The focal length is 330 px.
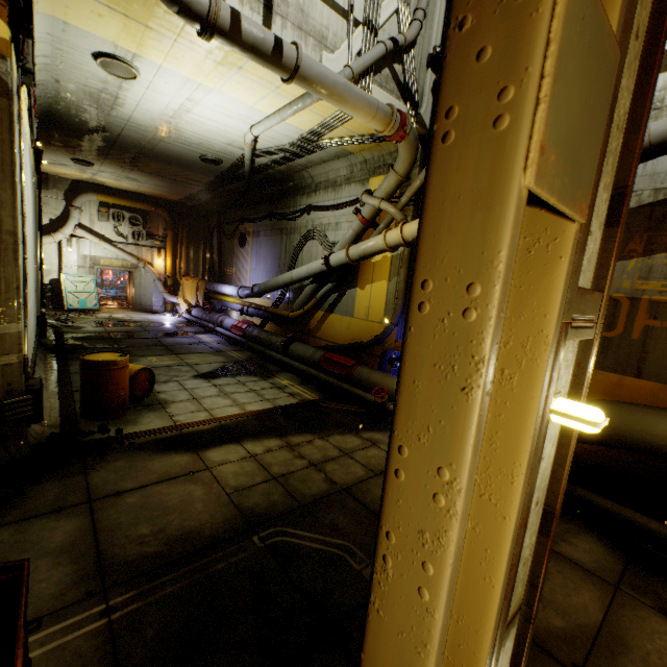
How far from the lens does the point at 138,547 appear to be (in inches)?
143

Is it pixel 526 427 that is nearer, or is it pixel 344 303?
pixel 526 427

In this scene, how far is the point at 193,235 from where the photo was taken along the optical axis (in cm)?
2189

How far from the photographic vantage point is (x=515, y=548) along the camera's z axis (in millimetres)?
1307

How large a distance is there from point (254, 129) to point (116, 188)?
1489cm

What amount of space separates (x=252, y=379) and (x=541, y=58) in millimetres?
9745

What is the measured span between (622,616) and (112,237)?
80.6 ft

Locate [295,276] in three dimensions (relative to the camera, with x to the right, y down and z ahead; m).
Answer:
(-1.35, -2.01, 11.80)

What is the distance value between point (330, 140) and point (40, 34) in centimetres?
637

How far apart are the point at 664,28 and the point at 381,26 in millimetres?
8419

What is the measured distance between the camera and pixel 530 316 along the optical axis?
111 cm

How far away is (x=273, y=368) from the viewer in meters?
11.3

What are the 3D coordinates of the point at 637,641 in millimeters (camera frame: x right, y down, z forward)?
(2891, 2931, 3174)

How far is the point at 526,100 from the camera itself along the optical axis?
0.72 metres

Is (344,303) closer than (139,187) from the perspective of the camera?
Yes

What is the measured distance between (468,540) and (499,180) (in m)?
1.27

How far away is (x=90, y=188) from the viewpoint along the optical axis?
61.6 feet

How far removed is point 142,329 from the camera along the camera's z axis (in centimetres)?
1547

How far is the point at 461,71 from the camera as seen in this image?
2.72 ft

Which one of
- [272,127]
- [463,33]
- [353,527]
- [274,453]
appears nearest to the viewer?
[463,33]

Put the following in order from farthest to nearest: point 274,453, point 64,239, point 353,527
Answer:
1. point 64,239
2. point 274,453
3. point 353,527

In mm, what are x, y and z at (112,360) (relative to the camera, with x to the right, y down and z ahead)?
(-4174, 501, 6285)

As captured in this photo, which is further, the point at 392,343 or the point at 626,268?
the point at 392,343
